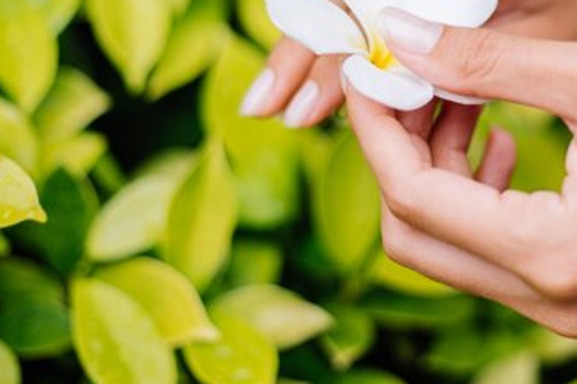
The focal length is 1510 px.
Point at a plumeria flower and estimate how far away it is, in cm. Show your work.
Pixel: (367, 2)
Edge pixels: (266, 7), (489, 16)
Size in pixels = √((489 - 266)² + (16 - 7)²) = 223 px
Physical size ≈ 5.9 cm
Depth = focal length · physical size / size in pixels = 1510 · 5.9 / 223 = 40.0 cm
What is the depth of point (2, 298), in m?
0.411
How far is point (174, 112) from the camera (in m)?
0.475
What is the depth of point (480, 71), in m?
0.380
